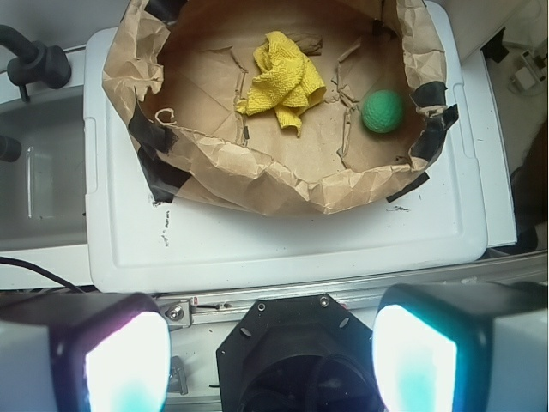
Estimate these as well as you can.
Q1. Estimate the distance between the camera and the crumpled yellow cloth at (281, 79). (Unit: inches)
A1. Its depth is about 9.8 inches.

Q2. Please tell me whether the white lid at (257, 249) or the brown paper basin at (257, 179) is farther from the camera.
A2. The white lid, I'd say.

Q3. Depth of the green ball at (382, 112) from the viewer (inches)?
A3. Somewhere near 10.3 inches.

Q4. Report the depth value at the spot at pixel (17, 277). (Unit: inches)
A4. About 11.6 inches.

